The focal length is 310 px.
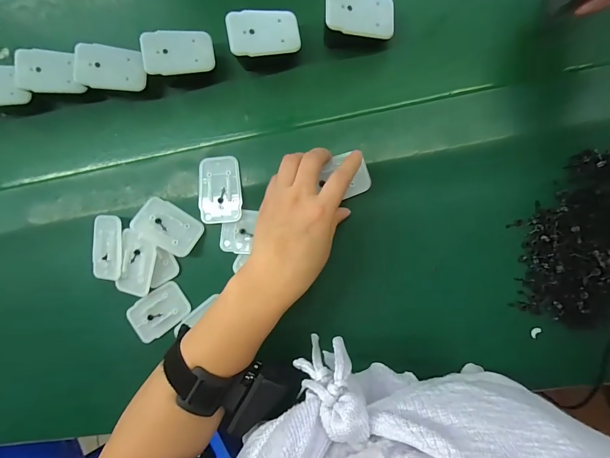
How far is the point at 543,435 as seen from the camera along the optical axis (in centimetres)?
16.6

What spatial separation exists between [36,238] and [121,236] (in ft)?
1.816

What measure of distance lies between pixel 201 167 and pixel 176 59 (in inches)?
4.21

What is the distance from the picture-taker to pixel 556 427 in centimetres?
17.2

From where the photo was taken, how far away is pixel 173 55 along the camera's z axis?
30.9 centimetres

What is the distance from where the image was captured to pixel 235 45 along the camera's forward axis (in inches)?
11.57

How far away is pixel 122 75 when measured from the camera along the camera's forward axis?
32.1 cm

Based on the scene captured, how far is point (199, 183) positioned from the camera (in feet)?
1.088

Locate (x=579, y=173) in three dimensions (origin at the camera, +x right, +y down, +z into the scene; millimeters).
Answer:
(259, -52, 295)

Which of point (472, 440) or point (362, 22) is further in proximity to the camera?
point (362, 22)

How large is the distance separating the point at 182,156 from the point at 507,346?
15.06 inches

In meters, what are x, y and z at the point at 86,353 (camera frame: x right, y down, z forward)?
(-0.773, 0.440, 1.107)

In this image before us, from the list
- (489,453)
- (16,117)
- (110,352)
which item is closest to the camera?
(489,453)

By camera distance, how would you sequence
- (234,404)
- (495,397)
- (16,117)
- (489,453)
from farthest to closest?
(16,117), (234,404), (495,397), (489,453)

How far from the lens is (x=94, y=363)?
1.128 m

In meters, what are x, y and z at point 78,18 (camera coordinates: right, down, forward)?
(-0.258, -0.240, 0.357)

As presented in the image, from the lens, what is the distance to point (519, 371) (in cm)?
30.6

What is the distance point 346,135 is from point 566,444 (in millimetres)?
277

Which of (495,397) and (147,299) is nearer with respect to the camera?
(495,397)

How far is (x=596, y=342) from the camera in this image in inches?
11.50

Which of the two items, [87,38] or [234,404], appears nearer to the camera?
[234,404]

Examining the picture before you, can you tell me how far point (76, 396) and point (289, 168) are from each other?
4.146 feet
